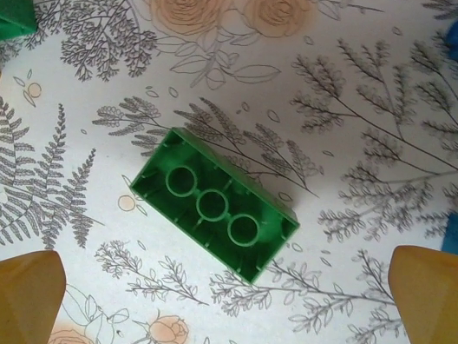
[request] Would the part of the floral cloth seen at x=359, y=128 survive a crop that discards the right half of the image?
[reply] no
[request] In a selfie-style mirrored version of this photo, is the floral cloth seen at x=359, y=128 on the left side?
[reply] yes
